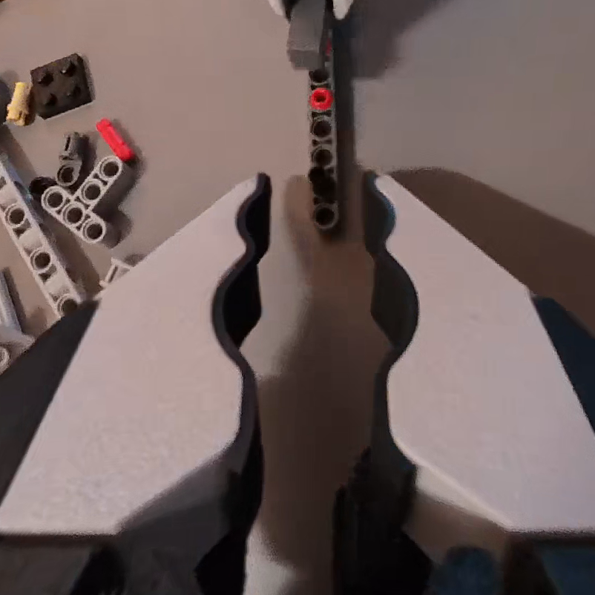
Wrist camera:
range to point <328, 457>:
150 millimeters.
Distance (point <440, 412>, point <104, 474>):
41 millimeters.
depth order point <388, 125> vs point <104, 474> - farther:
Point <388, 125>.
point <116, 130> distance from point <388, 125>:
80 millimeters.
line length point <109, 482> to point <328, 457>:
87 millimeters.
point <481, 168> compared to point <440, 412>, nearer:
Point <440, 412>.
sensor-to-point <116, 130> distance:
175 millimeters.
